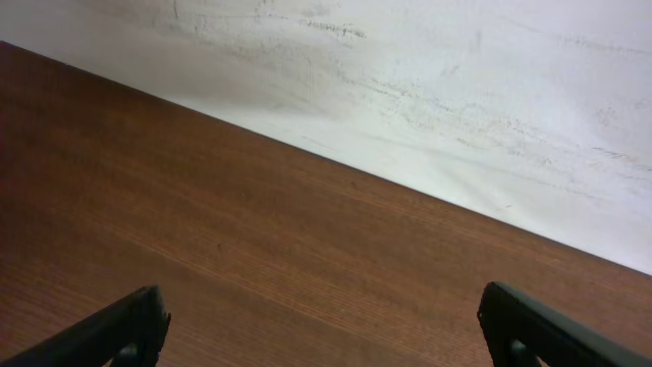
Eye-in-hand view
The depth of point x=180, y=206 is 32 cm.
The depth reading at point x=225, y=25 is 23 cm.
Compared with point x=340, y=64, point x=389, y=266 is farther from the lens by 9 cm.
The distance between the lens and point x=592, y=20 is 14 cm.
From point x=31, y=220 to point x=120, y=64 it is 17 cm.
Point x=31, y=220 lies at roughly 31 cm from the camera.
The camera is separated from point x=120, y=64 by 33 cm.
